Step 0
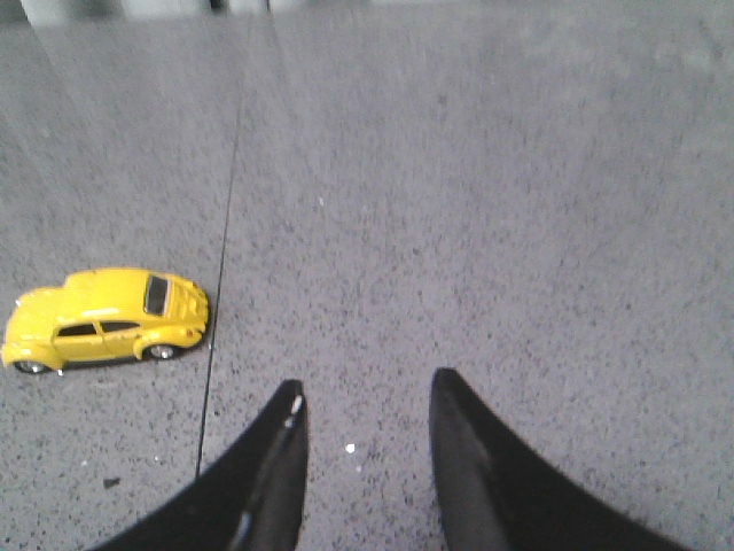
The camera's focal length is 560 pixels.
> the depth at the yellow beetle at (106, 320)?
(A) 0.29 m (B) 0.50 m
(A) 0.29 m
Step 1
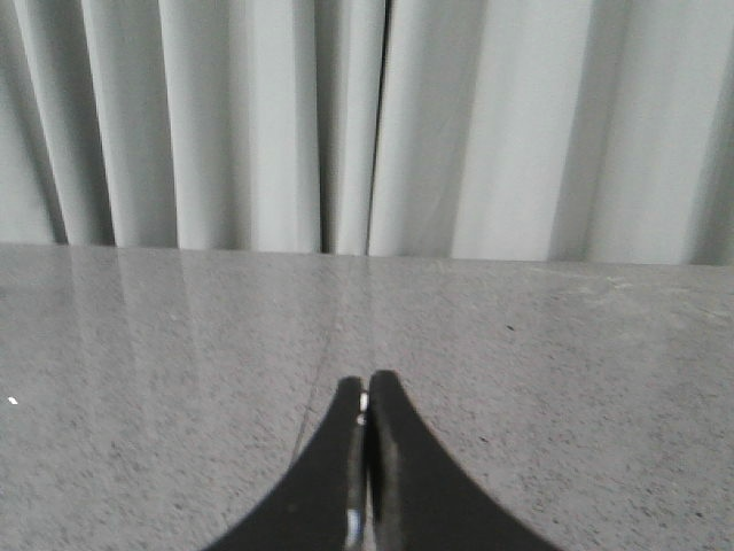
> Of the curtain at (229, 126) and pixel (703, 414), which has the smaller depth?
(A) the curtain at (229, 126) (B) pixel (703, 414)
(B) pixel (703, 414)
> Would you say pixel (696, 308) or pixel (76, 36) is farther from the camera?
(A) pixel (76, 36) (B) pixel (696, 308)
(A) pixel (76, 36)
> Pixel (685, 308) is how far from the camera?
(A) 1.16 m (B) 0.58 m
(B) 0.58 m
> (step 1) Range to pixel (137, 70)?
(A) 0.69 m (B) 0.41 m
(A) 0.69 m
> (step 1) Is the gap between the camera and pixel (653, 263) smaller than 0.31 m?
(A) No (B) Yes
(A) No
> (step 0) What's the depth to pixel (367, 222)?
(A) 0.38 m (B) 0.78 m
(A) 0.38 m
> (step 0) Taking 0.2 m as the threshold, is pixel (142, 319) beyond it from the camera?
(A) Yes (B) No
(A) Yes
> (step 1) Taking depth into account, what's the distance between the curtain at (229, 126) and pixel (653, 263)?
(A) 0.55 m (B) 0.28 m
(A) 0.55 m
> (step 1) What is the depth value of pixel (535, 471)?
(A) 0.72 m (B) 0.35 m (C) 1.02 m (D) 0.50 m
(B) 0.35 m
